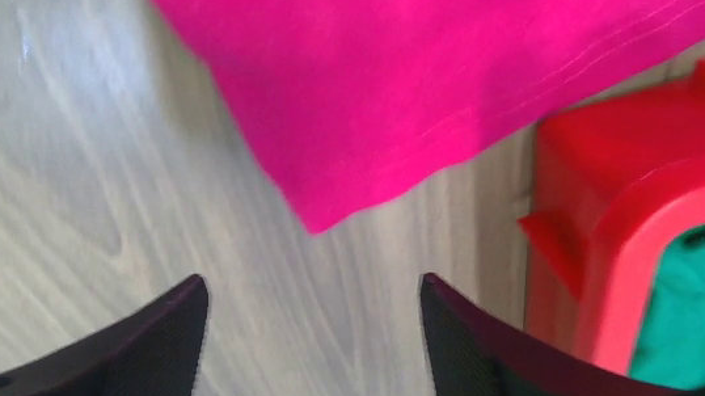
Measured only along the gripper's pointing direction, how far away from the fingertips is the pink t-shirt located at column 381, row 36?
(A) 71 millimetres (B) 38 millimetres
(A) 71 millimetres
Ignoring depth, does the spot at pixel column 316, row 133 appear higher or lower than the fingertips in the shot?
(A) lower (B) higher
(B) higher
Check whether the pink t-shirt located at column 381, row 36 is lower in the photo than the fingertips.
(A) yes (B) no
(B) no
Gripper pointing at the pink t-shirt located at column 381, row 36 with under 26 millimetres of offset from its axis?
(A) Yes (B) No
(B) No
